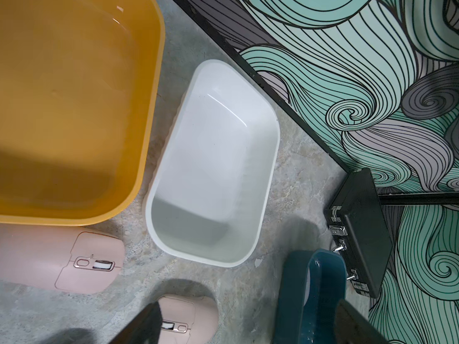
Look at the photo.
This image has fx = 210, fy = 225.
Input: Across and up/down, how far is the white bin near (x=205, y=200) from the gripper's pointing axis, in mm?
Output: left 66 / down 73
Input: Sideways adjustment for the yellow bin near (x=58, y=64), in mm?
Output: left 198
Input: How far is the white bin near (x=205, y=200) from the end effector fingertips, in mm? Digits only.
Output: 242
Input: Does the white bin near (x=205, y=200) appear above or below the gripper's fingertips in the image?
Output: above
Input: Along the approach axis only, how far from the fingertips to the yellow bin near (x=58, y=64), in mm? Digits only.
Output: 189
